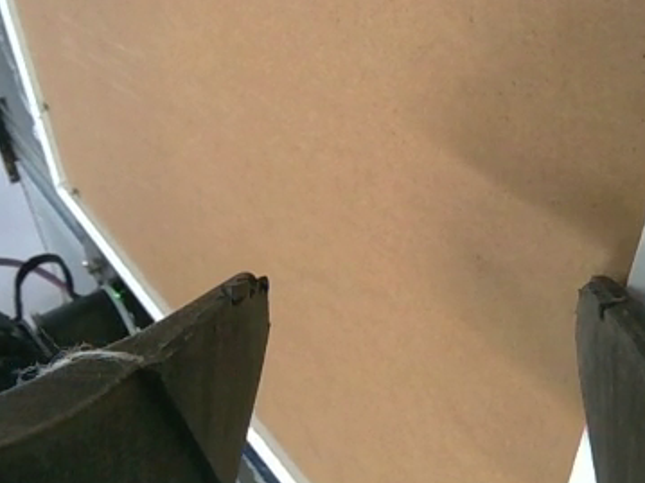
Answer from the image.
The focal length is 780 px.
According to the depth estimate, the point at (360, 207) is 22cm from the camera.
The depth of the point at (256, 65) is 24cm.
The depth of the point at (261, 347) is 15cm.
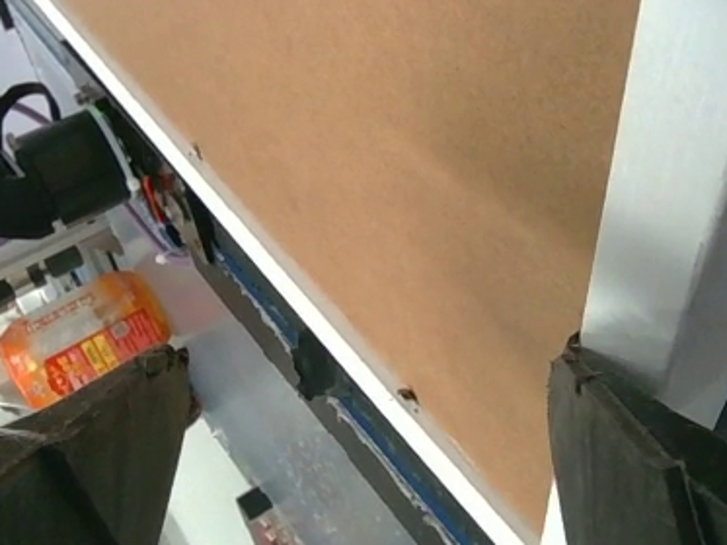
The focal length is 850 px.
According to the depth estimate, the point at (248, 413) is 69cm from the camera.
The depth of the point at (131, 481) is 12cm.
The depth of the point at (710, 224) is 11cm.
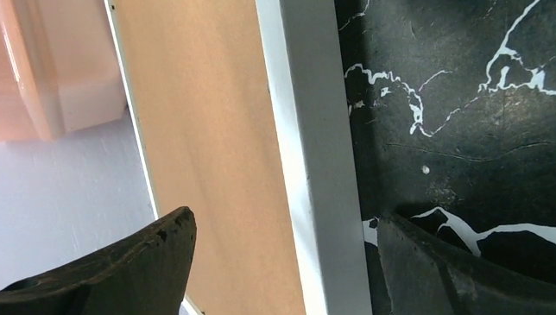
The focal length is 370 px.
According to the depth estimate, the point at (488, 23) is 10cm from the camera.
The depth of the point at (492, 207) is 11cm.
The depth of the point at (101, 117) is 55cm.
